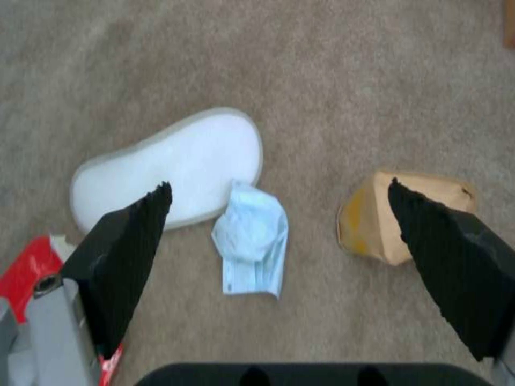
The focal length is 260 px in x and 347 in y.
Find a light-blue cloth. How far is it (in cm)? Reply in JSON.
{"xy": [254, 237], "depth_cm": 33.9}
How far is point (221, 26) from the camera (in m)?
0.507
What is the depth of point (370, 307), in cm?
34.7
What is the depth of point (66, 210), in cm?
36.1
